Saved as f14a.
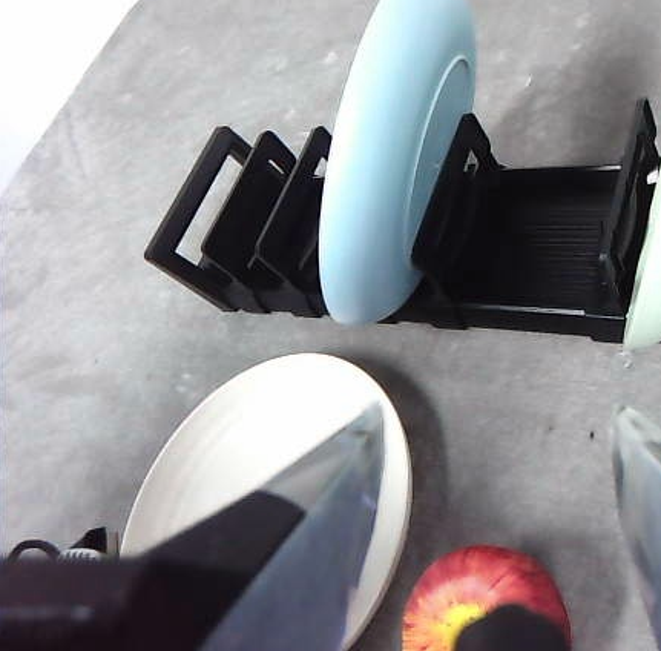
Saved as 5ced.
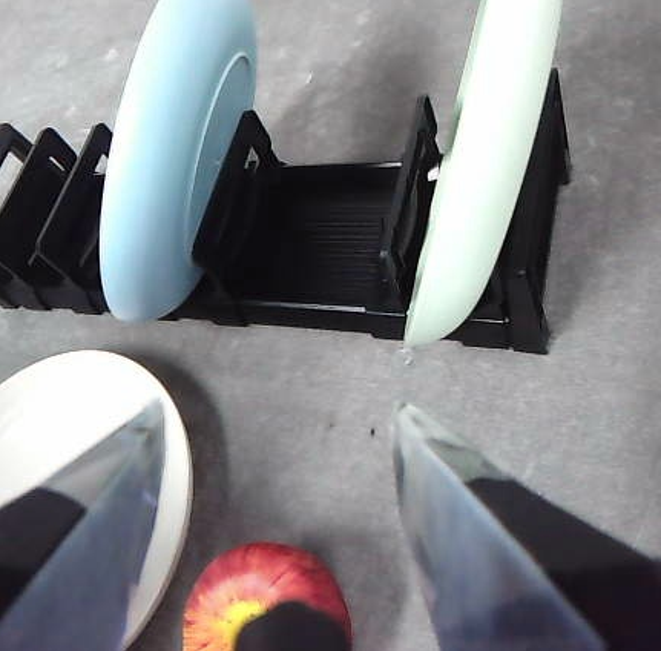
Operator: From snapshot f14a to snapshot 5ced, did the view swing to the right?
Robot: Yes
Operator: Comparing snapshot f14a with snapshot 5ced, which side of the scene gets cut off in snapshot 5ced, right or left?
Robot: Left
